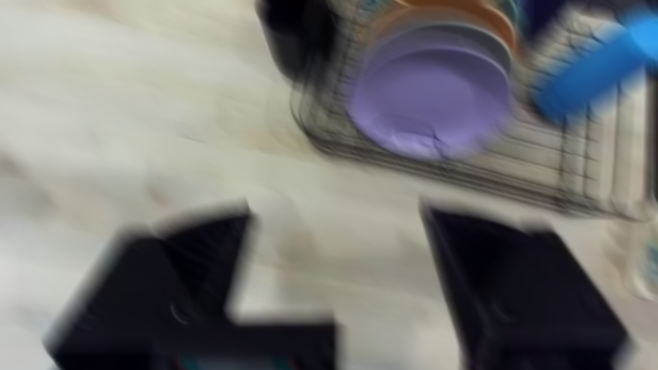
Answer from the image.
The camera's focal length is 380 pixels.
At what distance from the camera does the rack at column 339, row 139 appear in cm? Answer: 47.5
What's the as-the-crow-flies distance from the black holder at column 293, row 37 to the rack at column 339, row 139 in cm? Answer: 14.3
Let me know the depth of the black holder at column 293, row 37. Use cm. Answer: 37.5
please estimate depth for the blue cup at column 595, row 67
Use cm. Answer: 41.3
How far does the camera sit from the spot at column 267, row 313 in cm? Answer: 42.9
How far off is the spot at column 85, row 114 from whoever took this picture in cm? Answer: 46.6
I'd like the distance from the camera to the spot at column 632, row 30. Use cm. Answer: 37.7
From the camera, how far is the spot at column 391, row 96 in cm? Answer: 42.4
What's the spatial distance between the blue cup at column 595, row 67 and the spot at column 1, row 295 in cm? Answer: 69.8
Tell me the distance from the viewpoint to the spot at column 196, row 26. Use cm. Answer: 50.9
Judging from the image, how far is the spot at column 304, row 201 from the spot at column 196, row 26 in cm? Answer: 28.3
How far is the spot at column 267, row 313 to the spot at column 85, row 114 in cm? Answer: 33.2
